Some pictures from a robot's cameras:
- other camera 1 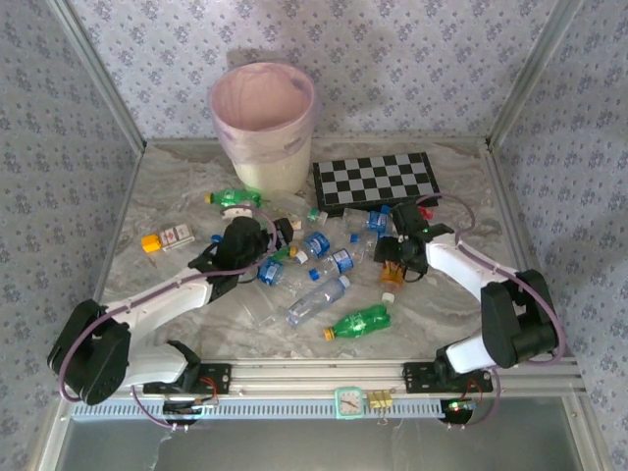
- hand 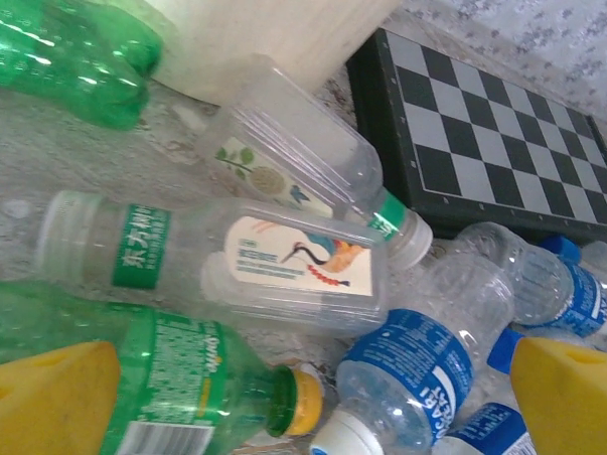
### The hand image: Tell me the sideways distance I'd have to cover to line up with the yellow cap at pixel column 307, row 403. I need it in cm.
0.2 cm left

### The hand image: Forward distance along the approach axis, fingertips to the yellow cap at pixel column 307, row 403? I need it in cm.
Around 6.2 cm

